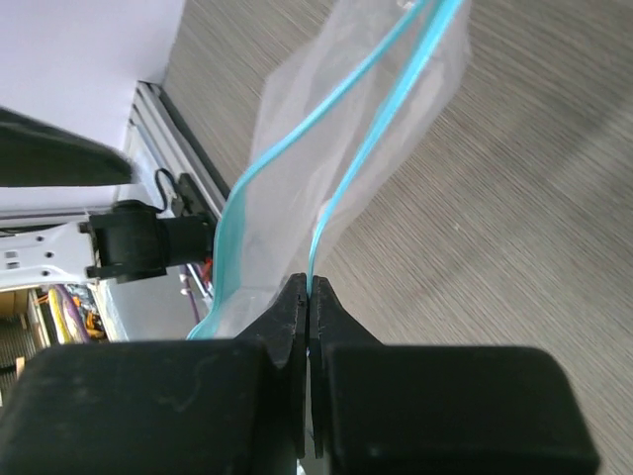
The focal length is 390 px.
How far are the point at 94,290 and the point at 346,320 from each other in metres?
1.000

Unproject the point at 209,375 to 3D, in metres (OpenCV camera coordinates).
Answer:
(-0.009, 0.012, 0.032)

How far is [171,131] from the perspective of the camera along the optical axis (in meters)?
0.566

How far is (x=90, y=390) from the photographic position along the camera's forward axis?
0.103 feet

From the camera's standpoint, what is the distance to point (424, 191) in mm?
289

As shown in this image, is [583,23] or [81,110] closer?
[583,23]

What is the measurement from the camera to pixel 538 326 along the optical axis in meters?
0.244

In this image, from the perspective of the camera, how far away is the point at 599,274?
0.714ft

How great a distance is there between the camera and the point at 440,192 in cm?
28.0

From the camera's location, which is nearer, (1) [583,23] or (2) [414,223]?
(1) [583,23]

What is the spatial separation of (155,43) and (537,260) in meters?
0.599

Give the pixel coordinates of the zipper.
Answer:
(346,188)

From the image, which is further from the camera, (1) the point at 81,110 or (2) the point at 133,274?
(1) the point at 81,110

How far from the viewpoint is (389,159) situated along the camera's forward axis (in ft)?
1.002

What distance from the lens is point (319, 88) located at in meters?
0.337

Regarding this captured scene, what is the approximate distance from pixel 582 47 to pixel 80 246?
0.439m

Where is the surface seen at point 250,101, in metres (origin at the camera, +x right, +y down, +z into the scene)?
(-0.074, -0.150, 0.426)

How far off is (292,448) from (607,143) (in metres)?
0.230
